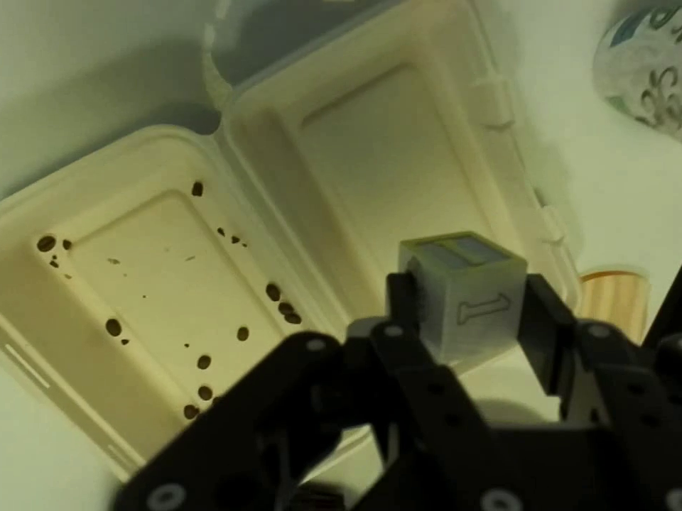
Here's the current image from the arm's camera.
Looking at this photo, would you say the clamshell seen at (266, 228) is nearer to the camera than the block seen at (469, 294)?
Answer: no
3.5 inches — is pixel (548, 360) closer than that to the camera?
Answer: no
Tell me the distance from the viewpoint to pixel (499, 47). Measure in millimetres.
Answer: 299 millimetres
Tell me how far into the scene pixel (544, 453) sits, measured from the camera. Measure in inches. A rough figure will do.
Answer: 3 inches
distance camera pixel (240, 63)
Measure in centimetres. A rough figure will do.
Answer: 29 centimetres
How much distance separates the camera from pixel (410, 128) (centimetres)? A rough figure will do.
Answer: 31 centimetres
